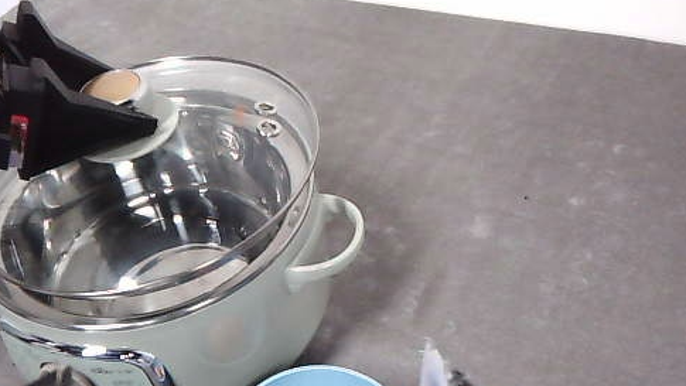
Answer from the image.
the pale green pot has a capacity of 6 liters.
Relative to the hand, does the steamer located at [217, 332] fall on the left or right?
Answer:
Left.
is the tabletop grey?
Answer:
yes, it's grey
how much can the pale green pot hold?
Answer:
6 liters
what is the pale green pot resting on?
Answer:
a grey tabletop
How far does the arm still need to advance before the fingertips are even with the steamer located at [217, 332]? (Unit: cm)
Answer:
22.3 cm.
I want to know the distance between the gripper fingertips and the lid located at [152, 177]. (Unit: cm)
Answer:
40.4 cm.
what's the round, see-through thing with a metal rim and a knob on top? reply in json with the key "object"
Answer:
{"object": "glass lid"}
